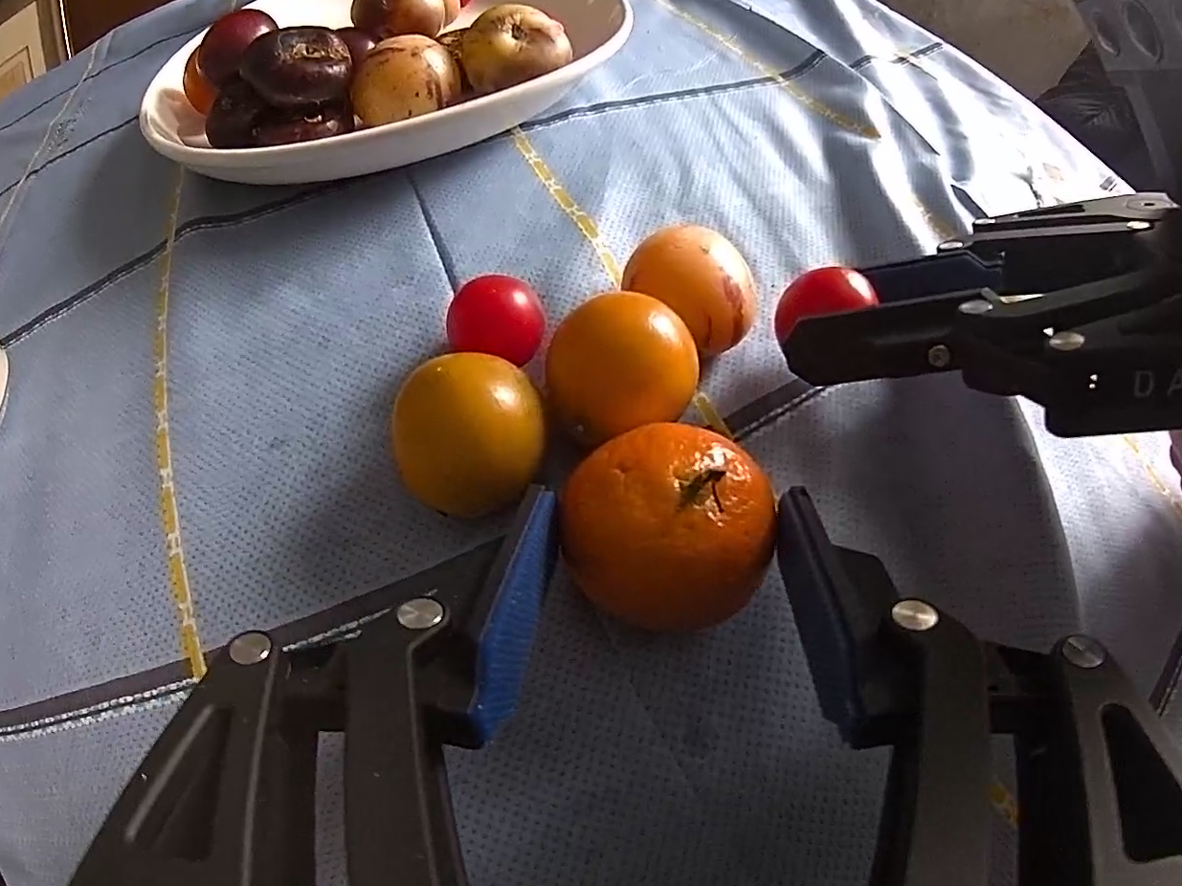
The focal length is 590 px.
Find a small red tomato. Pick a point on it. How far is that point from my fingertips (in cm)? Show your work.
Where the fingertips would meet: at (666, 512), depth ≈ 13.1 cm
Small red tomato: at (821, 292), depth ≈ 15.2 cm
Ahead = object depth − fingertip depth = 15.2 − 13.1 = 2.1 cm
Right of the fingertips ≈ 4.1 cm
Down from the fingertips ≈ -5.3 cm
Straight-line distance = √(ahead² + right² + down²) = √(2.1² + 4.1² + (-5.3)²) = 7.0 cm
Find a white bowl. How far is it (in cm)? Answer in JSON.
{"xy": [592, 11], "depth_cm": 27.8}
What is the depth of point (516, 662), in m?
0.081
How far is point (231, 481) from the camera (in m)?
0.127
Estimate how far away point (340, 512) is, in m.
0.129
